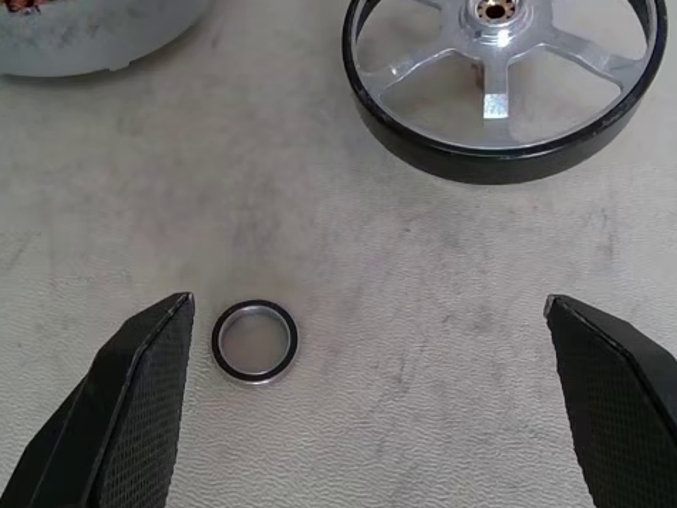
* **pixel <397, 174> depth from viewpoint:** 6.4 in.
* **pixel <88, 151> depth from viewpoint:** 6.2 in.
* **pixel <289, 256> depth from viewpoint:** 5.8 in.
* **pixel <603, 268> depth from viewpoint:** 6.0 in.
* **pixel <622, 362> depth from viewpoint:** 3.2 in.
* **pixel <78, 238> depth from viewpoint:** 5.7 in.
